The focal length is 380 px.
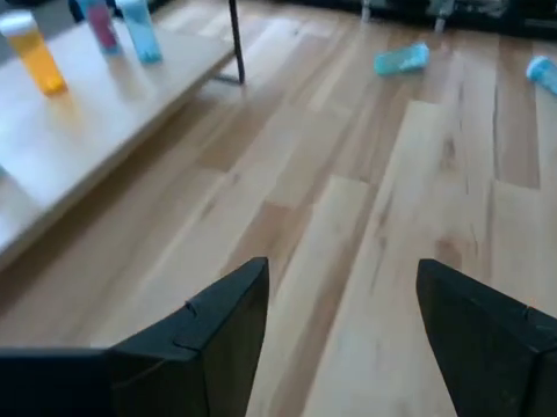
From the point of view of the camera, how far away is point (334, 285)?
0.26m

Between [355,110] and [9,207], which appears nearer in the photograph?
[9,207]

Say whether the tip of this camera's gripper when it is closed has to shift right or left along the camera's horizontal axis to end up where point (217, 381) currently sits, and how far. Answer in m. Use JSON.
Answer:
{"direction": "left", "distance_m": 0.031}

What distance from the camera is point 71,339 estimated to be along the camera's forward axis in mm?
246

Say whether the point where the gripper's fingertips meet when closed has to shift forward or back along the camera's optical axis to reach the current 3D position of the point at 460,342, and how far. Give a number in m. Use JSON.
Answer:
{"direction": "back", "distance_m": 0.029}

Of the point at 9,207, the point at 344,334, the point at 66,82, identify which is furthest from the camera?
the point at 66,82

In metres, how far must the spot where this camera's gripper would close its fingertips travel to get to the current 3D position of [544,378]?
0.06

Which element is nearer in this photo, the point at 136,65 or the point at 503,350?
the point at 503,350

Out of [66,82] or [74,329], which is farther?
[66,82]

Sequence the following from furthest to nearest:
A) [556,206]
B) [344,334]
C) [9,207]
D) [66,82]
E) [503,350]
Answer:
1. [66,82]
2. [556,206]
3. [9,207]
4. [344,334]
5. [503,350]

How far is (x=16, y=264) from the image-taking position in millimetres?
290

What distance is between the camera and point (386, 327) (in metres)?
0.23

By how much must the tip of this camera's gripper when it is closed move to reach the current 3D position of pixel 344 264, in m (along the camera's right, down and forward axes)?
(0.027, 0.021, 0.160)

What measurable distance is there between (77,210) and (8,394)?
0.32 meters

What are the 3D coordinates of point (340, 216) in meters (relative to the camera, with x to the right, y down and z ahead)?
(0.050, 0.006, 0.299)

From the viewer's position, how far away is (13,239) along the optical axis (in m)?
0.25

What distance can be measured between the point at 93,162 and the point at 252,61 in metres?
0.26

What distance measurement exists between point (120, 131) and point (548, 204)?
0.36 m

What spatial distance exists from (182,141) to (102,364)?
357mm

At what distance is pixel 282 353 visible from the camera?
0.23 m

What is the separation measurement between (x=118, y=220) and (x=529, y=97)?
43.6cm

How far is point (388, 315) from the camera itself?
0.24 metres

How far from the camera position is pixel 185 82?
36.2 centimetres

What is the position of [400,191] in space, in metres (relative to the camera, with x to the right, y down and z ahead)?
(0.104, -0.014, 0.312)

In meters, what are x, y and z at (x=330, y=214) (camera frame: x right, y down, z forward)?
(0.042, 0.005, 0.300)

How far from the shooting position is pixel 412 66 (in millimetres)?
431

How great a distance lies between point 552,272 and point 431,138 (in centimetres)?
16.4
